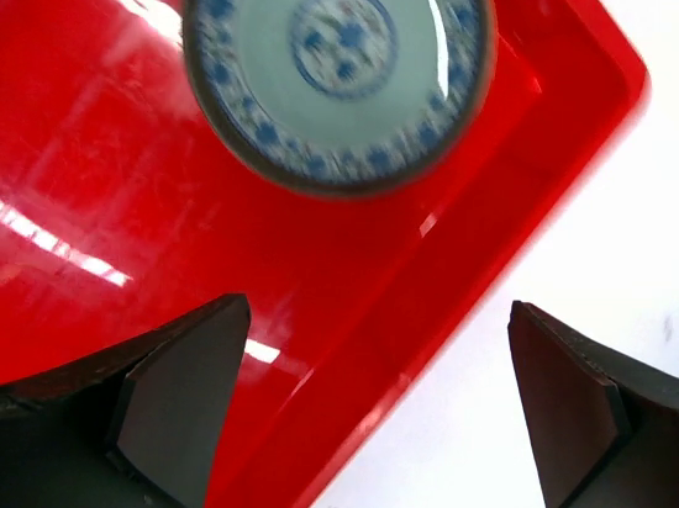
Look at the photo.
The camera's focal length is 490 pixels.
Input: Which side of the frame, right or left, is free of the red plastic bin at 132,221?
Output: right
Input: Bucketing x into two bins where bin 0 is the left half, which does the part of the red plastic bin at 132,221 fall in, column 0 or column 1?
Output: column 0
